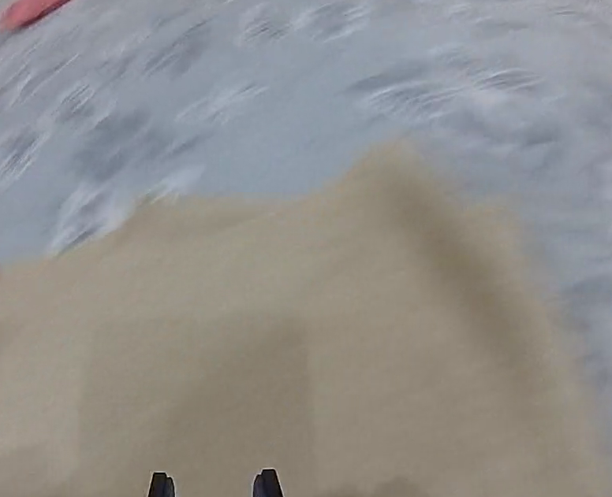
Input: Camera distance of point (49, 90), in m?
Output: Around 0.530 m
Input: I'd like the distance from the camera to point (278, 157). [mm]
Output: Around 329 mm
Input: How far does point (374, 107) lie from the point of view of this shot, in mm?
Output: Around 346 mm
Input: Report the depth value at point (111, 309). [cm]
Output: Around 26.1 cm
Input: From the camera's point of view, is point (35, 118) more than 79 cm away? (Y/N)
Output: N
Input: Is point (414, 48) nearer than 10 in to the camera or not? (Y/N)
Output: N
